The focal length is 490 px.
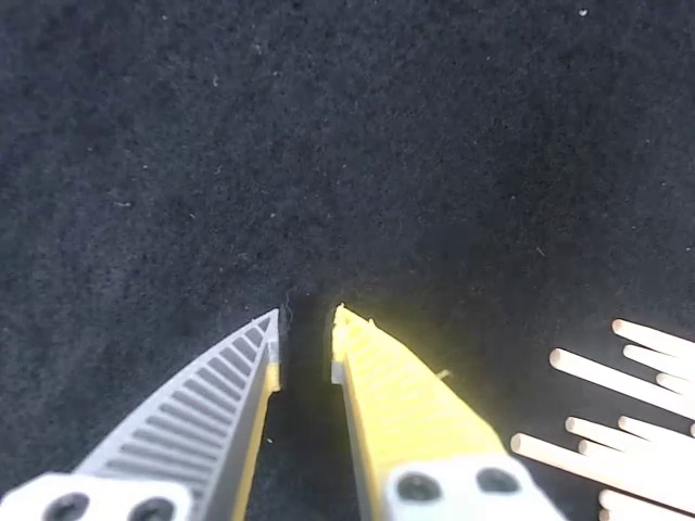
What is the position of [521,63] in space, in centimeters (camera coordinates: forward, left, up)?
(13.4, -5.0, 5.1)

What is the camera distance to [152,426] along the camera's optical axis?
0.296ft

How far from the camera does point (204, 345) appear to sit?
128 mm

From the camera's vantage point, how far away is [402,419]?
0.277 ft

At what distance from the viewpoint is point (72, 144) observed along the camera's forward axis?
12.0 cm

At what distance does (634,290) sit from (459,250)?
0.178ft

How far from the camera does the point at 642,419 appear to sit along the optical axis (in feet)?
0.484

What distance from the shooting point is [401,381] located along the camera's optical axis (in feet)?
0.313

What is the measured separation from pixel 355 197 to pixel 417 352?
0.151ft

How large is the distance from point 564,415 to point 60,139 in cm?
15.4

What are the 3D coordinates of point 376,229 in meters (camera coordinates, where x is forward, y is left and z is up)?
(0.132, -0.011, 0.007)

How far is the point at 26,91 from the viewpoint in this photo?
118mm

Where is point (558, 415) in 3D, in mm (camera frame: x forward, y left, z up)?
(143, -64, -47)

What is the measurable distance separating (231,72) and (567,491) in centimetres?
15.1

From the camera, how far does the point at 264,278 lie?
0.423ft

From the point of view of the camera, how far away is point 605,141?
139 millimetres

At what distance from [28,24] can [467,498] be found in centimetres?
13.6

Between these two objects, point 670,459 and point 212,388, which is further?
point 670,459

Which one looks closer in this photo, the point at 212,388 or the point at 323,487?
the point at 212,388

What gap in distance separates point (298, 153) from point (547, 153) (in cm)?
6.9
